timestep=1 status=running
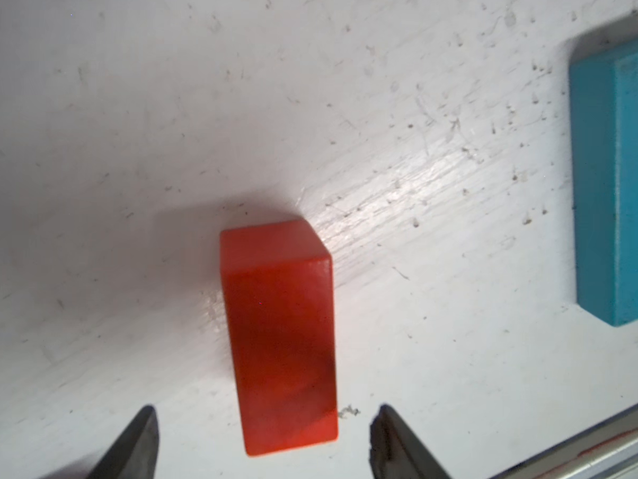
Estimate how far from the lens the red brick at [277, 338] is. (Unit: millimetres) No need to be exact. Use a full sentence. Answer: Seen from the camera, the red brick at [277, 338] lies at a depth of 102mm.
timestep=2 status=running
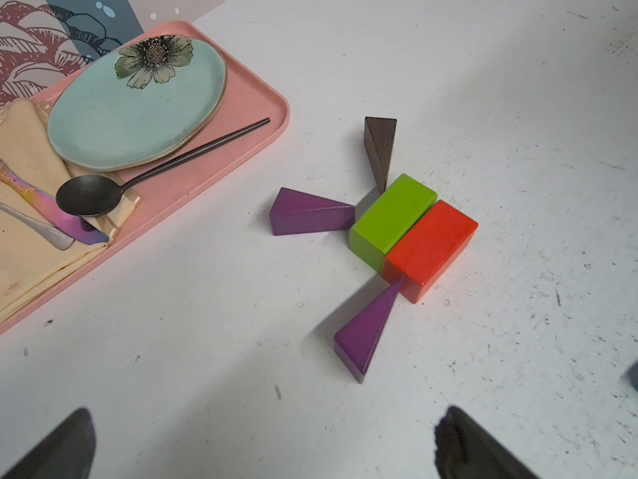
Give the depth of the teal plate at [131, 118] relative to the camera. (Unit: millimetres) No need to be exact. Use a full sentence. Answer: Measured from the camera, the teal plate at [131, 118] is 355mm away.
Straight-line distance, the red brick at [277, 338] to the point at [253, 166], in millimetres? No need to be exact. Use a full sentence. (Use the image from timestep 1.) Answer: The distance of the red brick at [277, 338] from the point at [253, 166] is about 49mm.
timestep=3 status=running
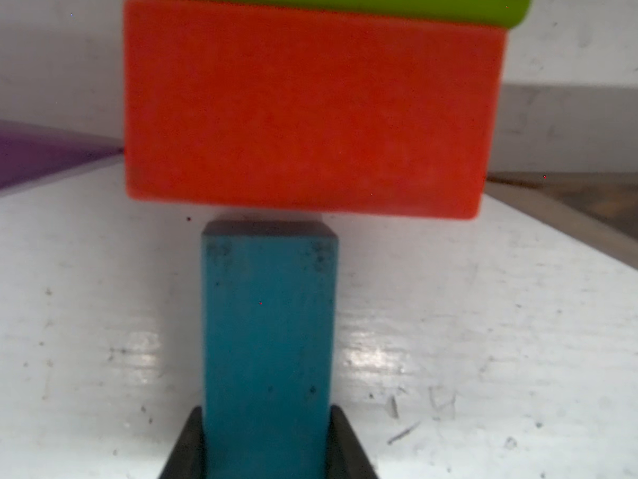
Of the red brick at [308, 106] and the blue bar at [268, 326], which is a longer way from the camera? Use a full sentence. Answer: Ranking the red brick at [308, 106] and the blue bar at [268, 326] by depth, the farther comes out as the blue bar.
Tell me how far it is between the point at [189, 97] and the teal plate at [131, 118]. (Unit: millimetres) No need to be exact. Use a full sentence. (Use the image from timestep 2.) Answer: The distance separating the point at [189, 97] and the teal plate at [131, 118] is roughly 67mm.
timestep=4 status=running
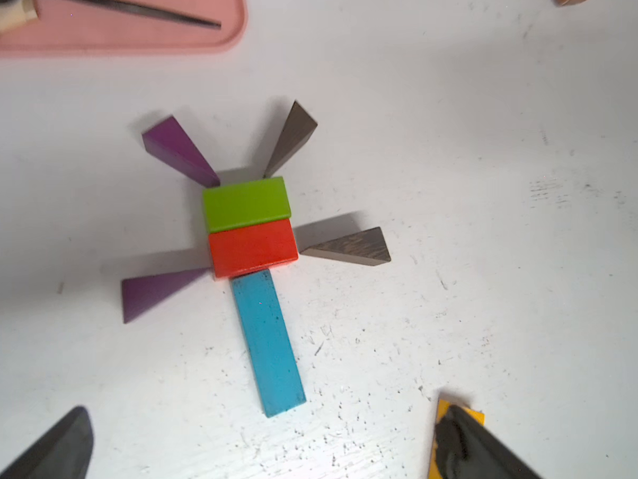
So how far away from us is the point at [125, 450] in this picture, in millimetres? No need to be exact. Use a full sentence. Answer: The range from the camera to the point at [125, 450] is 223mm.
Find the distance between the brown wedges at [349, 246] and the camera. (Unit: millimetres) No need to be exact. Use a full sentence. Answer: The brown wedges at [349, 246] is at a depth of 269mm.
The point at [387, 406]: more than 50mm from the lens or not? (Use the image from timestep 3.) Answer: Yes.
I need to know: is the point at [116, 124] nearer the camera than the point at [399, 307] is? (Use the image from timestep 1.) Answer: Yes.
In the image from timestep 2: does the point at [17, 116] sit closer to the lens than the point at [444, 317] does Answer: No.
